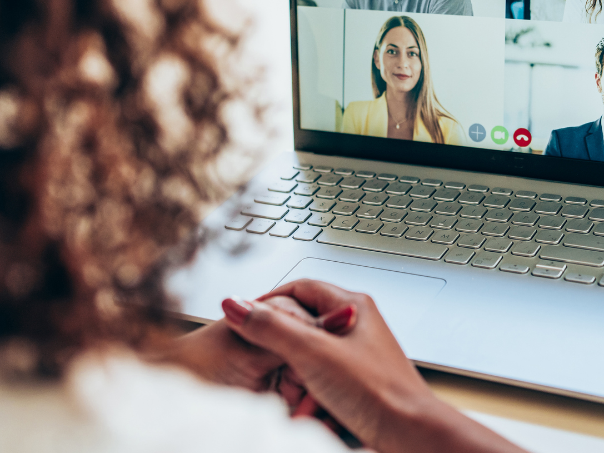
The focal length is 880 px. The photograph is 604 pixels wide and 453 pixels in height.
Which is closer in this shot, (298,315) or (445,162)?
(298,315)

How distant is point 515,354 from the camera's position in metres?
0.59

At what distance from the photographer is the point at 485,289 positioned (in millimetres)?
662

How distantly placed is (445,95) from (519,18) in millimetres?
105

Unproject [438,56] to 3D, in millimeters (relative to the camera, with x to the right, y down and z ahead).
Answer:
(132, -165, 842)

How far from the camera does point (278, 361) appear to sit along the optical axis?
61 centimetres

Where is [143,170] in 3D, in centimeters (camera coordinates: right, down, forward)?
(-7, -2, 39)

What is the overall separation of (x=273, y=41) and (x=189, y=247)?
885 mm

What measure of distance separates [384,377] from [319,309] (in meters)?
0.10

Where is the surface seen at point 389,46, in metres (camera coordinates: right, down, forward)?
(0.09, -0.18, 0.86)

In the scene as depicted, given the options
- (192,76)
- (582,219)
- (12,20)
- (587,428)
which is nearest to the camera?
(12,20)

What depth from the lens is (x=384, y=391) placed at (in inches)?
21.3

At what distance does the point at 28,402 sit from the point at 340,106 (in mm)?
614

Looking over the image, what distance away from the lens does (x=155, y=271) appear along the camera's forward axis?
0.42 metres

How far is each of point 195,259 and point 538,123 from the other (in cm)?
45

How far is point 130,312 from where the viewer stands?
1.36 ft

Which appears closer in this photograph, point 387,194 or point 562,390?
point 562,390

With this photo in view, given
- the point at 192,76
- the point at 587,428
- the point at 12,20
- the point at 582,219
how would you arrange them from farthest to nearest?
the point at 582,219 > the point at 587,428 > the point at 192,76 > the point at 12,20

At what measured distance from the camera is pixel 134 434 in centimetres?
34

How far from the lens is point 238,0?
0.48m

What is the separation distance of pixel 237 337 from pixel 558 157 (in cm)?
38

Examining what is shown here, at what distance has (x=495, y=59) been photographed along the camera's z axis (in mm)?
816

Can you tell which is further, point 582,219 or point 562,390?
point 582,219
